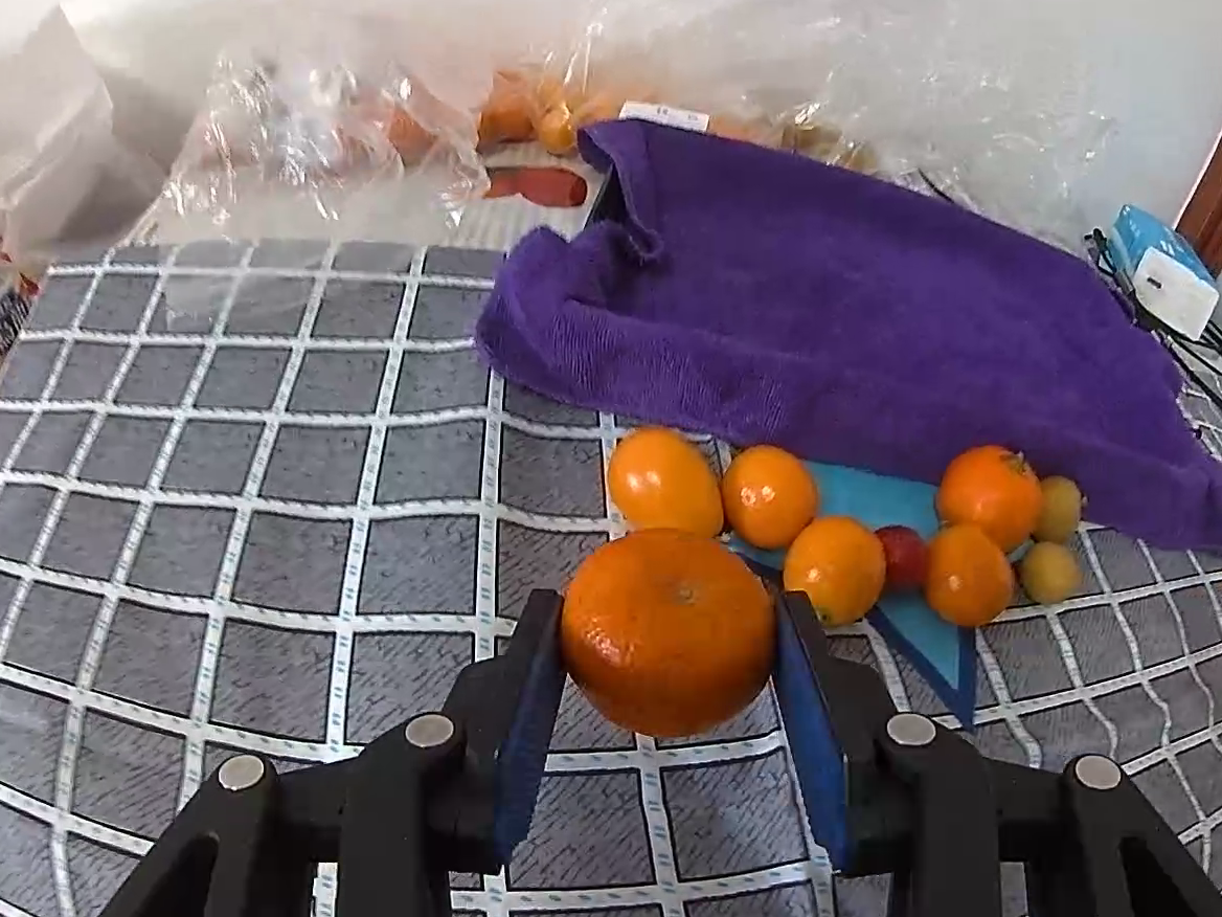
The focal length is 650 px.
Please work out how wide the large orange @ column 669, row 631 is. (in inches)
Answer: 1.4 in
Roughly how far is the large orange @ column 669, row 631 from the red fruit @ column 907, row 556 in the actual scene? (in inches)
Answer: 5.1 in
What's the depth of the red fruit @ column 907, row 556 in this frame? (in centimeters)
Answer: 20.2 cm
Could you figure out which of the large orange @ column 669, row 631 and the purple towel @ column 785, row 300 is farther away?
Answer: the purple towel
